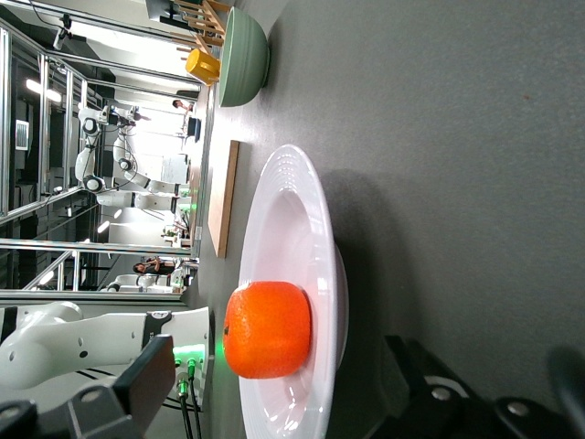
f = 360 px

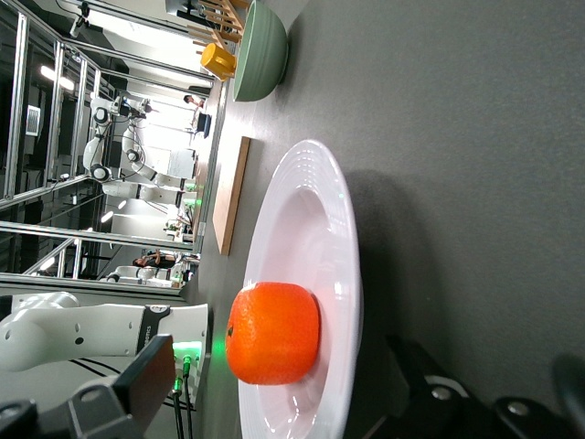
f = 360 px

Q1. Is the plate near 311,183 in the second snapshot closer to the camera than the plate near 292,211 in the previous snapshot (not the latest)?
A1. yes

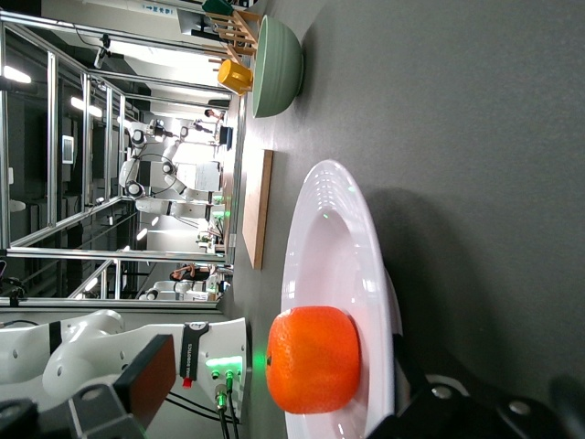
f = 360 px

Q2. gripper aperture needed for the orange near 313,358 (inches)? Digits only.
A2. 2.4

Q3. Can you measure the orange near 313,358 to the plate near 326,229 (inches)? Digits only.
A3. 3.6

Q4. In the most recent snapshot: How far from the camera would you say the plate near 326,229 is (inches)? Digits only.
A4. 10.3

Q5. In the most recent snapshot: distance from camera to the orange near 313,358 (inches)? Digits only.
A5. 8.4

